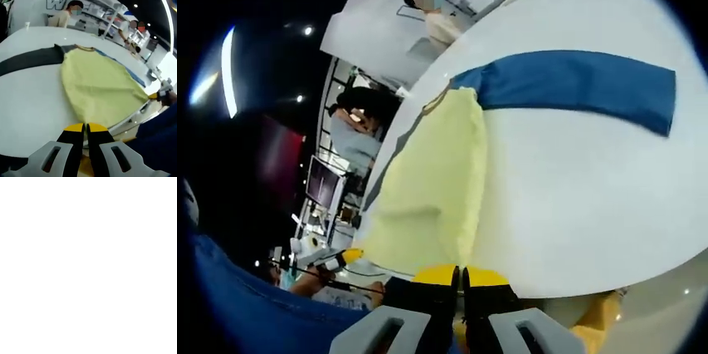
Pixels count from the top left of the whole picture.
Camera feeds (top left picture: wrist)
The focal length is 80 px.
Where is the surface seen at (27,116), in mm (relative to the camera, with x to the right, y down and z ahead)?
(-123, 56, 115)

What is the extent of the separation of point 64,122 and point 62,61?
0.682 ft

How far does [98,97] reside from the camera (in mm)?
209

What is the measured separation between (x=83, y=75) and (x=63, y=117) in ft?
0.481

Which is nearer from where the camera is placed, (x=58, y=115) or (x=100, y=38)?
(x=58, y=115)

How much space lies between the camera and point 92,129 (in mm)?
86

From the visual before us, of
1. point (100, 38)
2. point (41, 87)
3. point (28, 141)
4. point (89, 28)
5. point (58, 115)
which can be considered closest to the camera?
point (28, 141)

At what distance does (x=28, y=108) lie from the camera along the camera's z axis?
0.125m

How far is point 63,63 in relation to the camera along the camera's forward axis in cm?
24.1

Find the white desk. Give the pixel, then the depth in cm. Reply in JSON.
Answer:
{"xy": [24, 99], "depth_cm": 13.2}

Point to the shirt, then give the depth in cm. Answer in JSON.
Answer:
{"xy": [96, 86], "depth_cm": 22.7}

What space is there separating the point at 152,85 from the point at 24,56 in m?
0.982

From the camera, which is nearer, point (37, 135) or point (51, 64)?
point (37, 135)

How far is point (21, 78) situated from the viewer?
15.7 cm

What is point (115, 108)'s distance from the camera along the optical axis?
20.5cm

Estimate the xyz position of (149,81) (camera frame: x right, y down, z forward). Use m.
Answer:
(0.666, -0.078, 0.655)

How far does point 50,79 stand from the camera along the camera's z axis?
0.645 ft

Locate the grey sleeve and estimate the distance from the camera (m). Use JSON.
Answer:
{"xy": [26, 62], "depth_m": 0.195}

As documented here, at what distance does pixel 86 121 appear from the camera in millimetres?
146

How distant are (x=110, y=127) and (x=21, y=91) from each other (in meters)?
0.229
